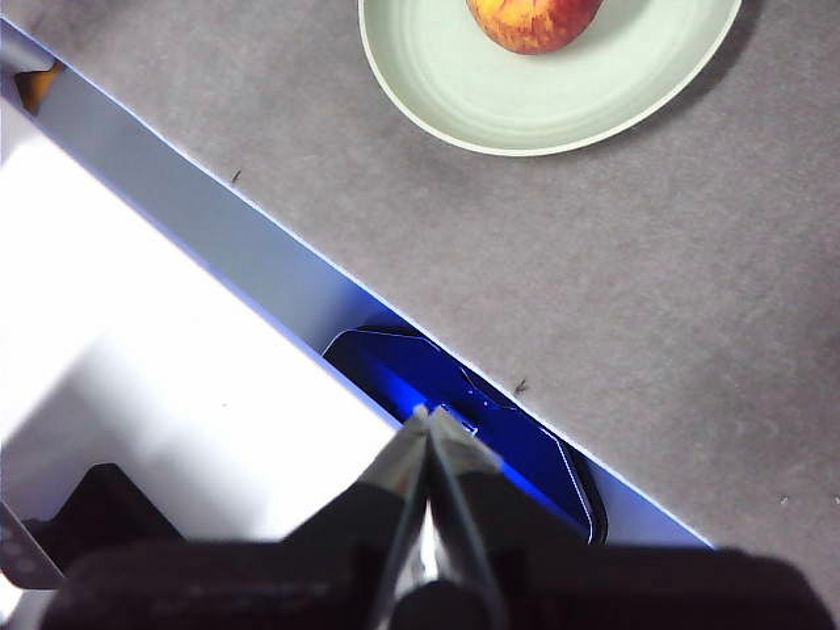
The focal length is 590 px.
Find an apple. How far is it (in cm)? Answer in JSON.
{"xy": [530, 20], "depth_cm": 28.0}
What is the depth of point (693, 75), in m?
0.280
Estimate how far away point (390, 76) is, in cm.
32.9
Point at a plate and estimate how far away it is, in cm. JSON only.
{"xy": [525, 104], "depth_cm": 32.2}
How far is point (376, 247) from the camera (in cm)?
33.9
